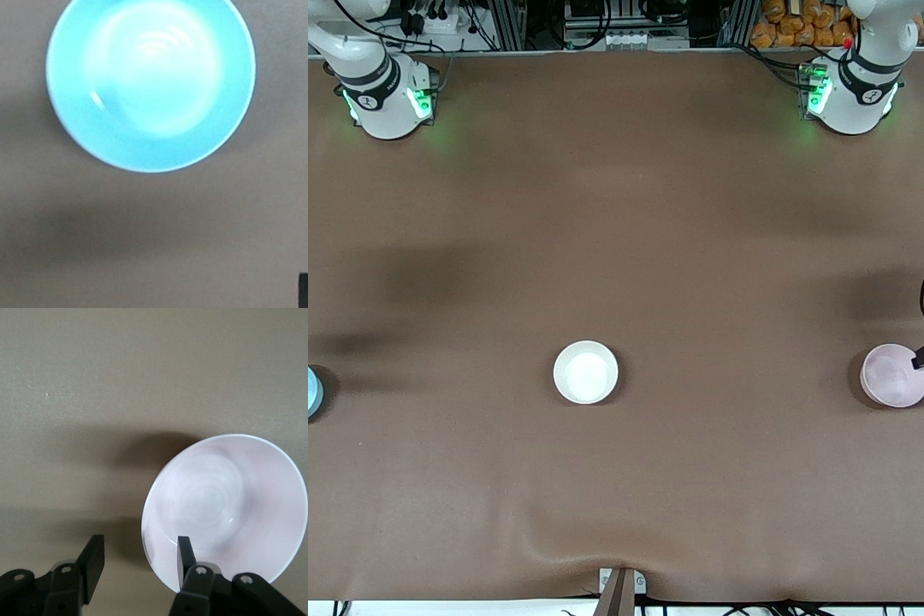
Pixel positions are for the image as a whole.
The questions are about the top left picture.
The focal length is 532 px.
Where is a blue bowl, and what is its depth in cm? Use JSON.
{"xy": [151, 69], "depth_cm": 34.7}
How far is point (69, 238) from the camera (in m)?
0.355
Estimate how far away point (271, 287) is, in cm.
36.2
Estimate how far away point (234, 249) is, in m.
0.360
